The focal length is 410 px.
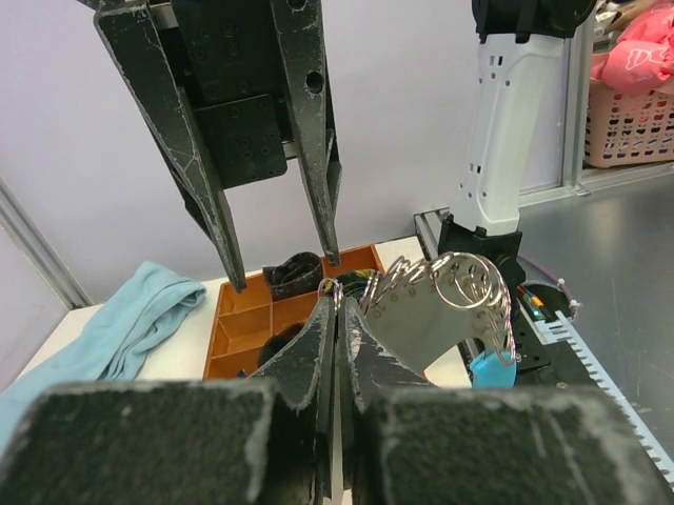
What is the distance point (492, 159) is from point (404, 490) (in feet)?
1.383

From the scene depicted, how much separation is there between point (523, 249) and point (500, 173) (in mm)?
277

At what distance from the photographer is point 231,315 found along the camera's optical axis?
60.0 cm

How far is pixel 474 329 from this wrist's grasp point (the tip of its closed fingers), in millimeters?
59

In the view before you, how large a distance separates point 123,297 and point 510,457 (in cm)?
76.0

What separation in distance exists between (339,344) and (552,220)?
69.8cm

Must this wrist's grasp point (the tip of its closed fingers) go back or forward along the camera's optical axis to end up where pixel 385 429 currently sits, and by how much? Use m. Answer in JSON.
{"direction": "back", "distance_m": 0.117}

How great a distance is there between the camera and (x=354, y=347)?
0.096m

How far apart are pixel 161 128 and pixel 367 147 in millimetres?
594

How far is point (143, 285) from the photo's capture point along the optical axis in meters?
0.707

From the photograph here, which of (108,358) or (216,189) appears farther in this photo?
(108,358)

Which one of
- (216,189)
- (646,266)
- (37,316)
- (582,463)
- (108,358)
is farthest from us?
(37,316)

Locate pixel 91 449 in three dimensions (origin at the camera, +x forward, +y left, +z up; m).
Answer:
(0.030, 0.019, -0.015)

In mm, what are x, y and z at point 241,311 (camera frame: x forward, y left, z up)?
(600, 148, -88)

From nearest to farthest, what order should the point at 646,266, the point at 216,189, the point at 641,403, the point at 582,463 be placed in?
the point at 582,463 → the point at 216,189 → the point at 641,403 → the point at 646,266

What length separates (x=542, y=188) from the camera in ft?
2.552

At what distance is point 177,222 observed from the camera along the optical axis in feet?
2.596

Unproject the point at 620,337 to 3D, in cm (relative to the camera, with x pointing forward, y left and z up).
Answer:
(47.3, -32.3, -9.9)

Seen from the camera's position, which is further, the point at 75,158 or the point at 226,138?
the point at 75,158

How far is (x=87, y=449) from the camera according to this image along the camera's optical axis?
3.0 centimetres

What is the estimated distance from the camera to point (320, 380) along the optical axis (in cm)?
7.7

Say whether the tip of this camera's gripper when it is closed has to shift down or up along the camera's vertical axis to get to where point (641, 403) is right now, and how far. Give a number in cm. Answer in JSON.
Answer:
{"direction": "down", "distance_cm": 13.2}

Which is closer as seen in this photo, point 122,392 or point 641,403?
point 122,392

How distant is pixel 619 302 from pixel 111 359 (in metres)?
0.701

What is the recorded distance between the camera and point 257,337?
61.0 centimetres

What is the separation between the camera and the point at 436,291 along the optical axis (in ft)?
0.523

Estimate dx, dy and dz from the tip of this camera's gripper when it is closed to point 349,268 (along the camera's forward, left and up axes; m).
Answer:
(0.518, -0.012, -0.008)
